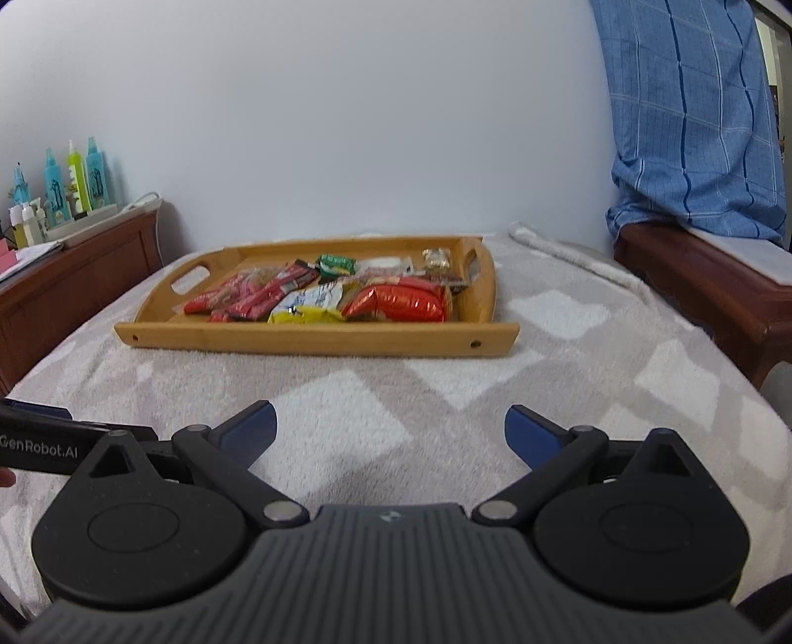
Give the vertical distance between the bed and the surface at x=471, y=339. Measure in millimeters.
Its height is 21 millimeters.
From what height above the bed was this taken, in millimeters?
It's 168 millimeters up.
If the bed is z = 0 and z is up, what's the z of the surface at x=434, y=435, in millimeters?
It's 0 millimeters up.
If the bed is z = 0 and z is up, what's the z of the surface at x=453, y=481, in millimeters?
It's 0 millimeters up.
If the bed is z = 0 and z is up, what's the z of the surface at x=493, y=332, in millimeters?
It's 27 millimeters up.
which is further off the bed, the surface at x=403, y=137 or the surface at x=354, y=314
It's the surface at x=403, y=137.
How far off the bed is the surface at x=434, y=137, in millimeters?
It's 137 millimeters up.
